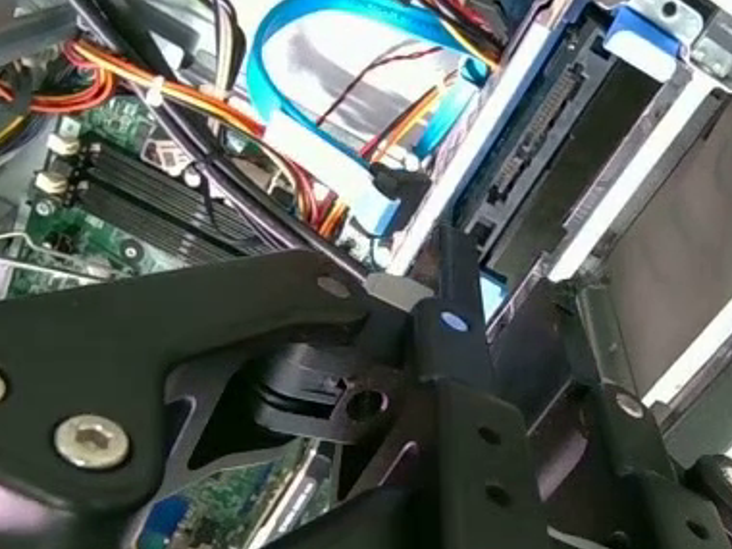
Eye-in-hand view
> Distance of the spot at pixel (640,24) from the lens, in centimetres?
17.2 centimetres
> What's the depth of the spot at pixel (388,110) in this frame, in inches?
14.0 inches
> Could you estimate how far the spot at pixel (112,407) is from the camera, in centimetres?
7.4 centimetres
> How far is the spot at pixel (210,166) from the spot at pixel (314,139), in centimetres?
13.9 centimetres
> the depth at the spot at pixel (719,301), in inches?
9.4 inches
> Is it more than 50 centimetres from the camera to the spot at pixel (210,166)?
no
